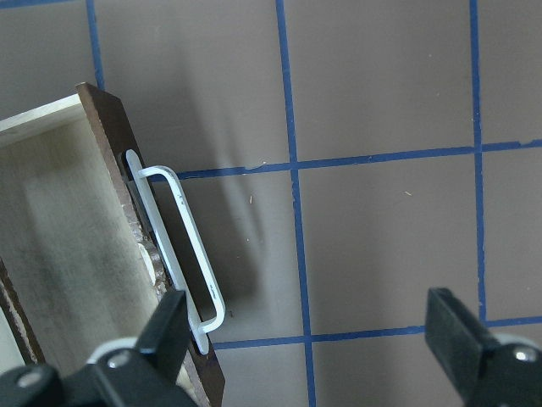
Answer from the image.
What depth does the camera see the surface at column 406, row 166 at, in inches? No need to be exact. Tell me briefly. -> 20 inches.
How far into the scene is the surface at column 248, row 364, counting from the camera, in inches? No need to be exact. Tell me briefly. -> It's roughly 21 inches from the lens.
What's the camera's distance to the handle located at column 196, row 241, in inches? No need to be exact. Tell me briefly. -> Close to 14 inches.
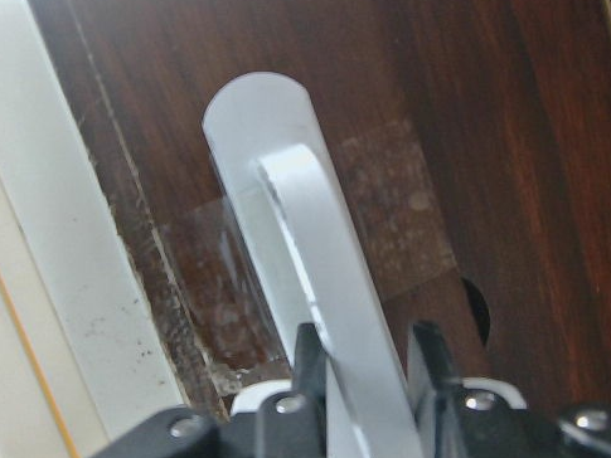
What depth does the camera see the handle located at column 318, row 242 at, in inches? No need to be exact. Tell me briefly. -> 5 inches.
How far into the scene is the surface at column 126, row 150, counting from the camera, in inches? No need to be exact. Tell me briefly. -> It's roughly 7 inches from the lens.
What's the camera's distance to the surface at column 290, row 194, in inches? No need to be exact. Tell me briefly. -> Close to 5 inches.
